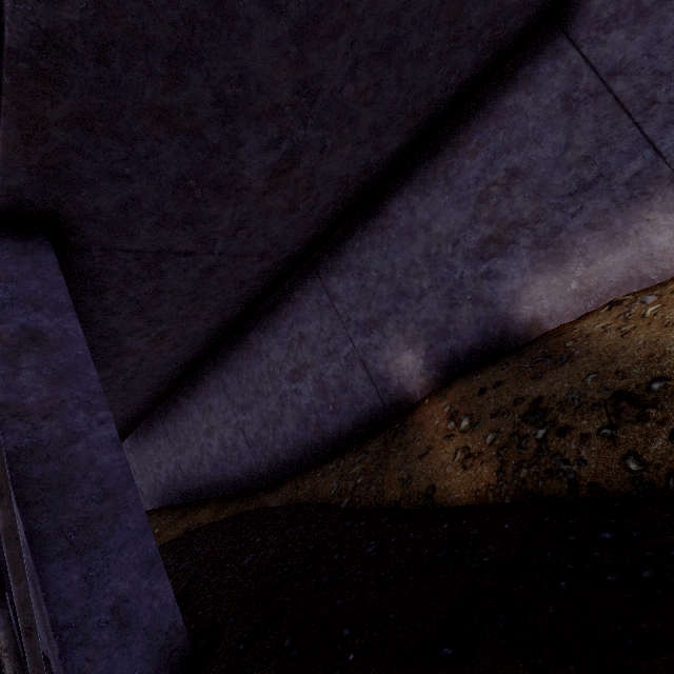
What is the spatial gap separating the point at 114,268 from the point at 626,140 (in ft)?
17.4

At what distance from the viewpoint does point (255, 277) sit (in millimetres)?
5516

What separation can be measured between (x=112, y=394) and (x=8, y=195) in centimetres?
615

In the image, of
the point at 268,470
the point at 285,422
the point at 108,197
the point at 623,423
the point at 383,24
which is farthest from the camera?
the point at 268,470

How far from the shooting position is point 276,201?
3.98m

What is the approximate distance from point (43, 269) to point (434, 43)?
3.81m

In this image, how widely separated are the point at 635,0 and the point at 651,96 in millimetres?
841

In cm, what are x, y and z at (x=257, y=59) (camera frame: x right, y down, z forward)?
(-57, -199, 241)

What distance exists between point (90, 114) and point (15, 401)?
197cm

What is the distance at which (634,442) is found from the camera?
1.87 m

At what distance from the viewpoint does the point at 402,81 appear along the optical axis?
320 centimetres

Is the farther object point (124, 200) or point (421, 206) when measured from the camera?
point (421, 206)

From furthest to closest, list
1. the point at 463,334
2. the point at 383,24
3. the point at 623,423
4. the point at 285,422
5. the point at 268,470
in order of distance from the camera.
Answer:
the point at 268,470, the point at 285,422, the point at 463,334, the point at 383,24, the point at 623,423

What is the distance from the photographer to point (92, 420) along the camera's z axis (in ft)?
8.04

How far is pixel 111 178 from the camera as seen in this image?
2738 millimetres

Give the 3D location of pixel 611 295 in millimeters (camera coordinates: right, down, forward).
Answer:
(2751, -417, 3379)

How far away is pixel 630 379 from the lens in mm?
2119

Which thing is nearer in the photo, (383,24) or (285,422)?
(383,24)

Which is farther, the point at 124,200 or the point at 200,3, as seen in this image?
the point at 124,200

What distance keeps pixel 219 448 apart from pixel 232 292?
4.87 metres

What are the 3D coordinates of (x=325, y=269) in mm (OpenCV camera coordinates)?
(-184, -1127, 5594)

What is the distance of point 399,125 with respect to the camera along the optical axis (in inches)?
148

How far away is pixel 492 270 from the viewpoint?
4.02 m
